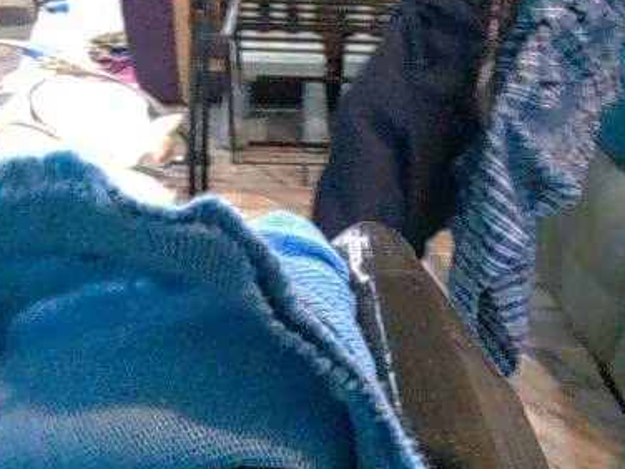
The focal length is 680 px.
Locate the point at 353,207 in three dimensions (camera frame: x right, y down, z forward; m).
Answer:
(0.039, -0.026, 0.668)

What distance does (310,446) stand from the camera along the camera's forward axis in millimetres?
61

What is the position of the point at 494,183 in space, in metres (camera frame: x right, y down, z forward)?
(0.172, -0.048, 0.654)

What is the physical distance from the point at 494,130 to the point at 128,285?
2.039ft

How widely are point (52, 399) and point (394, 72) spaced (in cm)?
65.8

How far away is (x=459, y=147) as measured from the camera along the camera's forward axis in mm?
696

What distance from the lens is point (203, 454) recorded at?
0.06m

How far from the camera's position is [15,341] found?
0.07 metres

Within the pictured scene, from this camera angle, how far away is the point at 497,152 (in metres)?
0.65

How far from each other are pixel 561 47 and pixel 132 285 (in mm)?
690

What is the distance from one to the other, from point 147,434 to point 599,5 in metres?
0.74

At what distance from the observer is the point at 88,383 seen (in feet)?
0.20

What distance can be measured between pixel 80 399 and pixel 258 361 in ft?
0.06

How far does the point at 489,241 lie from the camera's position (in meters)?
0.67

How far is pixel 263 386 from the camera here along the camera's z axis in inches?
2.39

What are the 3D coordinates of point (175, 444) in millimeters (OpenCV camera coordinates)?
(-13, 19, 61)

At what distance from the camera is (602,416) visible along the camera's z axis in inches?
46.25
